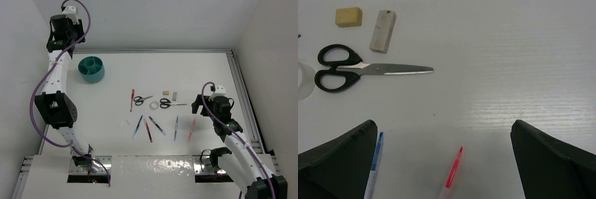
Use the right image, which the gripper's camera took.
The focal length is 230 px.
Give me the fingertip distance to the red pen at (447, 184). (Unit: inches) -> 5.1
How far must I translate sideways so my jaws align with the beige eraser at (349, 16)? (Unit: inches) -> 4.9 left
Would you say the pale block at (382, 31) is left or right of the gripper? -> left
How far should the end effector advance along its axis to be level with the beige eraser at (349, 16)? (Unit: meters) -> 0.194
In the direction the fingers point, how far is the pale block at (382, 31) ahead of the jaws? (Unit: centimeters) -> 16.9
